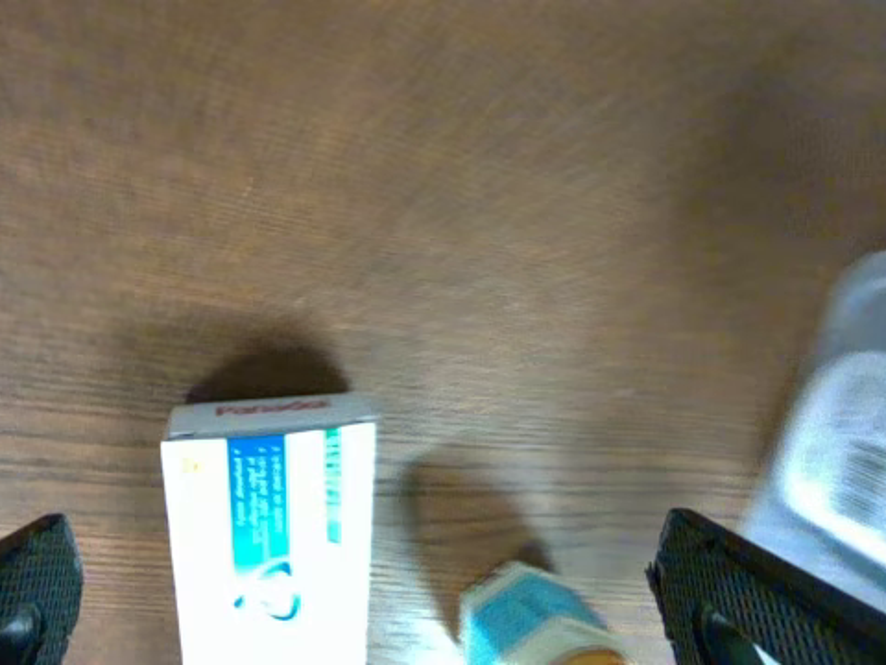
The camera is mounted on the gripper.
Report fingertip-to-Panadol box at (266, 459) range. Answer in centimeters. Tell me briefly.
The Panadol box is 5.5 cm away.
